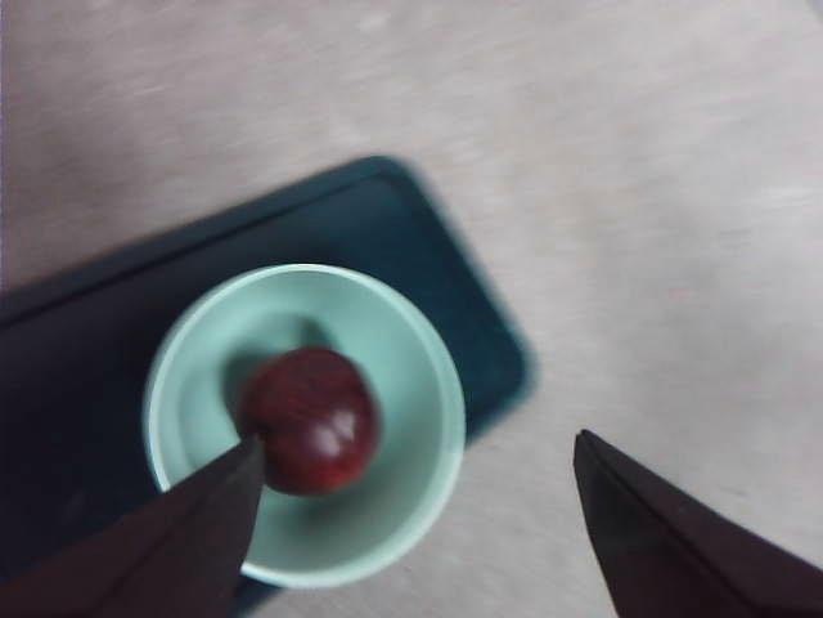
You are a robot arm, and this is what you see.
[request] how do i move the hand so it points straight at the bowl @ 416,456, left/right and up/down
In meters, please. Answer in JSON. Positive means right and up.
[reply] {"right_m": -0.003, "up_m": -0.078}
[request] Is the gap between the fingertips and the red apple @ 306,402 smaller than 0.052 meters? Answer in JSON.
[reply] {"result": false}
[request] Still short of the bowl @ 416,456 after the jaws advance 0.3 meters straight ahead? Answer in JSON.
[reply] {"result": false}
